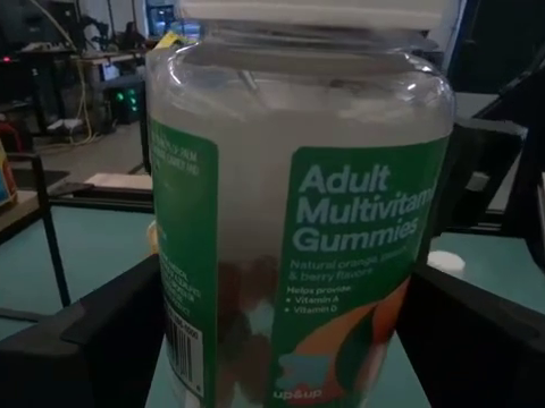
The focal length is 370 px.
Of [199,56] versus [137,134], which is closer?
[199,56]

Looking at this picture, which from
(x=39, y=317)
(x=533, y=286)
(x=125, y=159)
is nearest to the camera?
(x=39, y=317)

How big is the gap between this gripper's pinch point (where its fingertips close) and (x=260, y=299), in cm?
3.9

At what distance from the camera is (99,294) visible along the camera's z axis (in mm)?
76

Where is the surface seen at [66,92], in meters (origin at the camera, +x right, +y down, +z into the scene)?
(-2.270, -1.233, 3.879)

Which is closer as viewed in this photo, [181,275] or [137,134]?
[181,275]

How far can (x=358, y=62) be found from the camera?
0.212ft

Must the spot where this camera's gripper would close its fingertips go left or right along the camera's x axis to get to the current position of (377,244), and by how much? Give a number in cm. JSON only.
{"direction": "right", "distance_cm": 1.8}

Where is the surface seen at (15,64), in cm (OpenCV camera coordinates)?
(-259.6, -141.8, 350.7)

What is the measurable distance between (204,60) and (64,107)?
179.64 inches

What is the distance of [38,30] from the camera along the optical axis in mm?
3647

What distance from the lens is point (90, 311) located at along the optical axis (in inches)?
2.67

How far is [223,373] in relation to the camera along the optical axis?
0.264 feet

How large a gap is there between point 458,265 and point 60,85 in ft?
14.617

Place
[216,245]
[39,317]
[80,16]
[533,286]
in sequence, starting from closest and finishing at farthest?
1. [216,245]
2. [39,317]
3. [533,286]
4. [80,16]

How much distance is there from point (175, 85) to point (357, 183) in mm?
36

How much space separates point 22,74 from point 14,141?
0.790m

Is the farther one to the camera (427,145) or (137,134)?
(137,134)

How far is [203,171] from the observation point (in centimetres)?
6.3

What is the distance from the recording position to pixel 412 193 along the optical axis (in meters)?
0.069

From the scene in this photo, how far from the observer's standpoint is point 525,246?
1.700 ft

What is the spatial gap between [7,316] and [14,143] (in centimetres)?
371.5

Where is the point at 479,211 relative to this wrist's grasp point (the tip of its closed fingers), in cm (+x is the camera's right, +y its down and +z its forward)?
(10.4, -1.6, 8.6)

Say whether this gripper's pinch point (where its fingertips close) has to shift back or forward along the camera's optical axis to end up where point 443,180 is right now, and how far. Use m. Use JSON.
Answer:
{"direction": "forward", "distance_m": 0.052}

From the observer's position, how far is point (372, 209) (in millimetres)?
66

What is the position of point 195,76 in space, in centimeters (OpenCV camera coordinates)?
(-1.3, -2.2, 6.3)

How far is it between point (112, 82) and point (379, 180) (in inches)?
193.32
